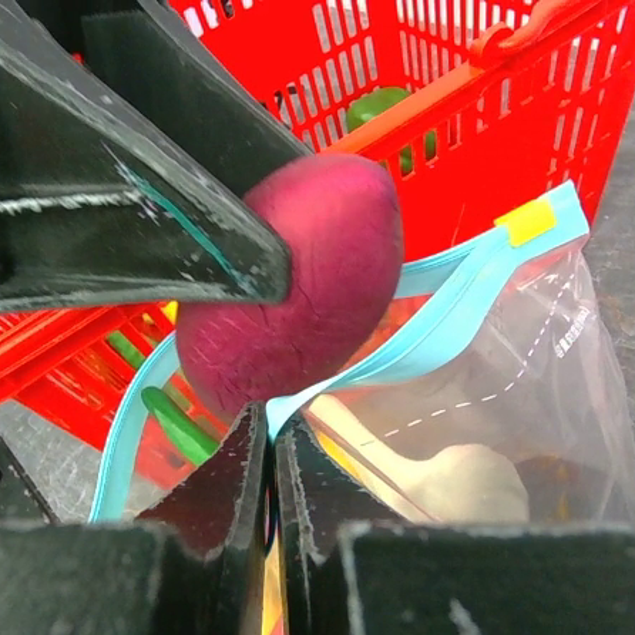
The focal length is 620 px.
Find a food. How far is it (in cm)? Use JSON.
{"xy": [256, 349], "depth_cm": 14.1}
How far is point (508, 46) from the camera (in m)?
0.28
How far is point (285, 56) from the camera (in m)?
0.55
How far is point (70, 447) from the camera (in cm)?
53.1
